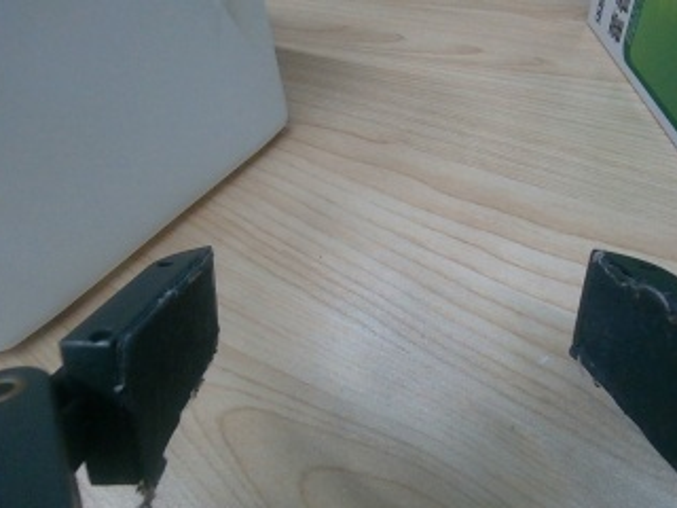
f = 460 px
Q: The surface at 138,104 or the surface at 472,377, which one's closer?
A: the surface at 472,377
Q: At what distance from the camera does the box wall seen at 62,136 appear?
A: Depth: 14 centimetres.
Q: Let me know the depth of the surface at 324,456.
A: 12 centimetres or so.
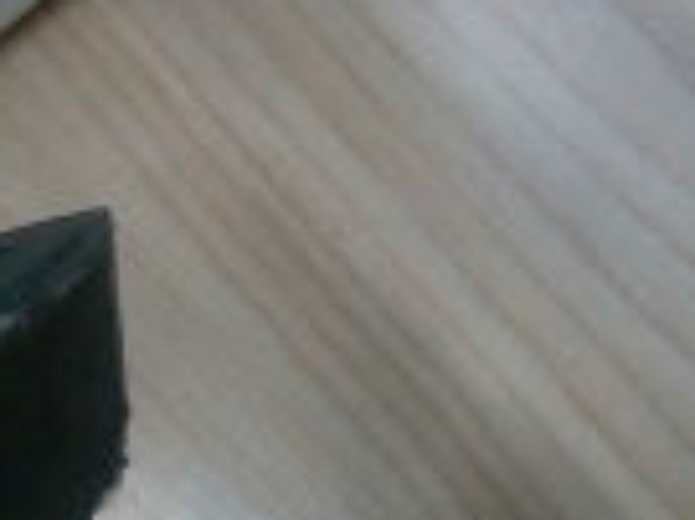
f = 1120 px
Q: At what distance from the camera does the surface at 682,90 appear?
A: Depth: 16 centimetres.
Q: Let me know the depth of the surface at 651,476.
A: 14 centimetres or so.
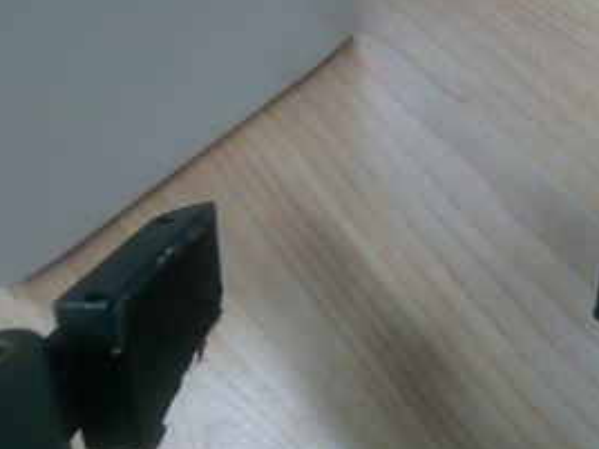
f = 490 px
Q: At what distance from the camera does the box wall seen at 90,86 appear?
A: Depth: 12 centimetres.
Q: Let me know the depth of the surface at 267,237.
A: 16 centimetres or so.
